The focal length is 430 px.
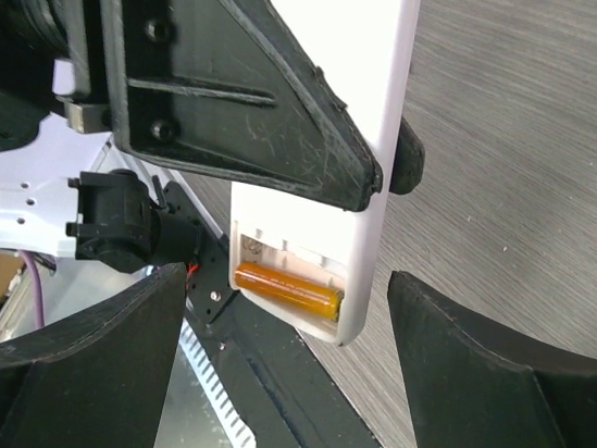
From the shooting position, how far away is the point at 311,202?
12.6 cm

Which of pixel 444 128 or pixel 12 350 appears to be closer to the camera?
pixel 12 350

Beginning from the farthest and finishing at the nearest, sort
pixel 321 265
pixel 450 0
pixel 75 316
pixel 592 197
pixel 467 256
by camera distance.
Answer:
pixel 450 0
pixel 467 256
pixel 592 197
pixel 321 265
pixel 75 316

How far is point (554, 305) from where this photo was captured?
0.28 meters

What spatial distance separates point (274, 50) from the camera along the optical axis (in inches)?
4.11

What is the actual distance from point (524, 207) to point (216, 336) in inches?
12.38

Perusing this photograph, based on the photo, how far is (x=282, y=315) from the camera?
14.7 centimetres

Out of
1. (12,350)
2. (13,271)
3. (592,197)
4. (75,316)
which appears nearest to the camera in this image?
(12,350)

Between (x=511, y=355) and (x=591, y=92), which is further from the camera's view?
(x=591, y=92)

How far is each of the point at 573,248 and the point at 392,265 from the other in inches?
5.05

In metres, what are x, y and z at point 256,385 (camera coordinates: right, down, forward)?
(-0.040, 0.154, 0.403)

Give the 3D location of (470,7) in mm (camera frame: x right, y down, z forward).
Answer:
(146, -185, 362)

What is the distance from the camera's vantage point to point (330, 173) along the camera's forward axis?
0.352 feet

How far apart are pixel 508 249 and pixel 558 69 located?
13.7 cm

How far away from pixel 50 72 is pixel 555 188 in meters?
0.32

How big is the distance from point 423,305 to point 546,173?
241 mm

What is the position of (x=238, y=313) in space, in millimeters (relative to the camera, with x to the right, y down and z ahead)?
(-62, 93, 438)

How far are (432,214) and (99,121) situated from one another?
0.27m

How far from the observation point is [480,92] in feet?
1.11

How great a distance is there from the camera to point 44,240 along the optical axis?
357 millimetres

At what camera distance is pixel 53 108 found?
0.733 feet

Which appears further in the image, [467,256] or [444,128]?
[444,128]

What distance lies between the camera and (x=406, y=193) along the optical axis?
0.409ft
